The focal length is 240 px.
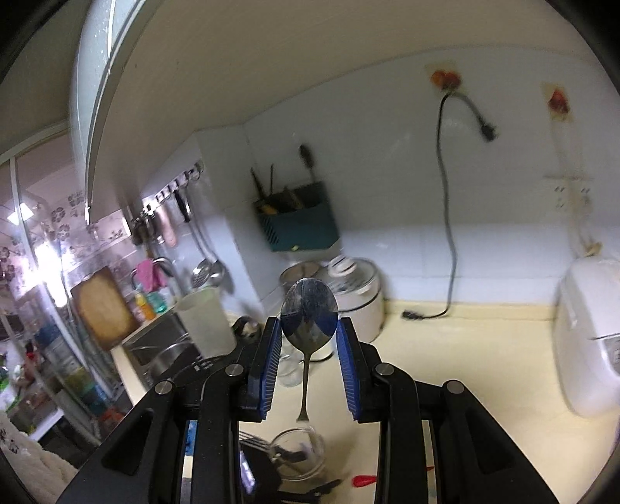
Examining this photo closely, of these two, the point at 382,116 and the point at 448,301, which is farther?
the point at 448,301

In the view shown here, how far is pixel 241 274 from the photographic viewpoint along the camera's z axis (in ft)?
2.36

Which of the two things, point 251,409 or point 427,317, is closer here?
point 251,409

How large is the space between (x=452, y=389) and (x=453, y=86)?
54.1cm

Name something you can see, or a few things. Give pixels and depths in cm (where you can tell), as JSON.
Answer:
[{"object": "teal utensil holder", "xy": [298, 225], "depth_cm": 62.8}, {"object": "cream counter", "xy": [465, 349], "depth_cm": 45.3}, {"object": "white appliance", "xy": [589, 341]}, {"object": "sink", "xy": [167, 353], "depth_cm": 79.3}, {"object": "clear glass jar", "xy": [298, 452]}, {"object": "metal spoon", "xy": [309, 310], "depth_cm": 12.4}]

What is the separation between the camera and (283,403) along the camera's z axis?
49.4 centimetres

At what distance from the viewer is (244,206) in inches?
26.50

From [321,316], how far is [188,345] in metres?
0.68

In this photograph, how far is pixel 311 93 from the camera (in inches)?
19.51

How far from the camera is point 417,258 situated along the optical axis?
1.860ft

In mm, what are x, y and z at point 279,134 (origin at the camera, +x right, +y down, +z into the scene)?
(-76, -369, 606)

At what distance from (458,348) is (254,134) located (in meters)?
0.82

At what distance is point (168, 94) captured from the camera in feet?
0.89

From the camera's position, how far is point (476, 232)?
0.44 metres

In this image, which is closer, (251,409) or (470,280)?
(251,409)

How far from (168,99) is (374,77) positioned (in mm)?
429

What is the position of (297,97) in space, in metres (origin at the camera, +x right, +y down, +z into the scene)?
(-0.024, -0.439, 0.521)

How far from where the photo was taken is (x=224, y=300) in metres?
0.87
